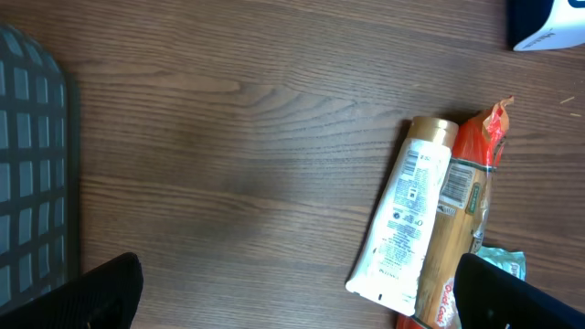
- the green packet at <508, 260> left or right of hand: right
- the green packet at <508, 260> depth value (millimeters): 358
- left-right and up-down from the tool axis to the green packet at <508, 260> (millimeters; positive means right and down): [262, 190]
